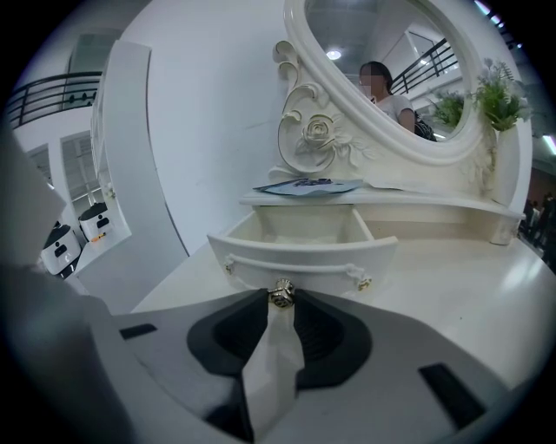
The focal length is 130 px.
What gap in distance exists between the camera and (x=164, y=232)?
63.1 cm

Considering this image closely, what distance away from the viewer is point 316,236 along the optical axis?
19.7 cm

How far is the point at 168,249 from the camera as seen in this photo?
2.150ft

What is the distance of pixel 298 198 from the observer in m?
0.155

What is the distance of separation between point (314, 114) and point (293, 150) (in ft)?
0.276

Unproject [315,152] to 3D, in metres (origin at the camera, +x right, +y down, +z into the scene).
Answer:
(0.070, -0.144, 0.233)

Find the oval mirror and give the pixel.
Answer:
(391, 53)

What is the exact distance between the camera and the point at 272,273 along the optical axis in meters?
0.110

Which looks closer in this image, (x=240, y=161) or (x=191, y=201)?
(x=240, y=161)

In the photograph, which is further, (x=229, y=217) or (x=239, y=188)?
(x=229, y=217)

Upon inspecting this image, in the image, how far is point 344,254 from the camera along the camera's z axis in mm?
96

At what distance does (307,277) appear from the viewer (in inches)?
4.11

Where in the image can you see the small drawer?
[304, 256]

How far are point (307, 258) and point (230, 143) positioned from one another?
41.8cm

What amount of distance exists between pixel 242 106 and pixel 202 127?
0.173 meters

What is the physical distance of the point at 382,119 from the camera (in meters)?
0.163

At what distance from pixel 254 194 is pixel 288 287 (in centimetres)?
14.1

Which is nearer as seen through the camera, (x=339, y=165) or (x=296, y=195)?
(x=296, y=195)

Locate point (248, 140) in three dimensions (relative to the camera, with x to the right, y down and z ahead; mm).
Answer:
(-92, -245, 337)
